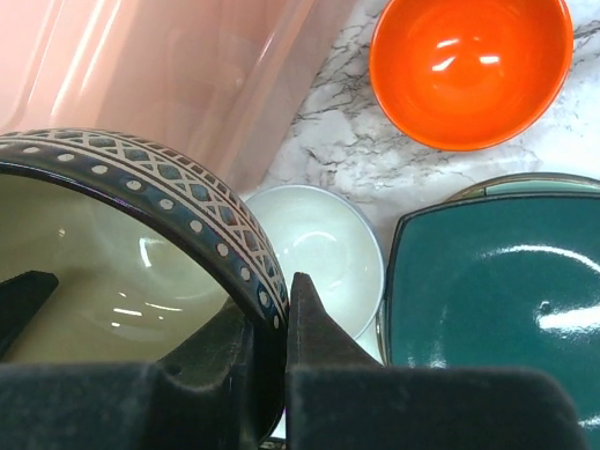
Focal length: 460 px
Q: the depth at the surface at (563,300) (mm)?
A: Roughly 279 millimetres.
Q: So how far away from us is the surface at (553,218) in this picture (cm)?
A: 27 centimetres from the camera.
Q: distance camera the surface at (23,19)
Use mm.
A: 168 millimetres from the camera.
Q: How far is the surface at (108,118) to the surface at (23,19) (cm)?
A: approx 5 centimetres
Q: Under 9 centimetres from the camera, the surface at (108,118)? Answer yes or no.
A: No.
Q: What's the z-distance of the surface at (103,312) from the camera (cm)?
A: Its depth is about 16 centimetres.
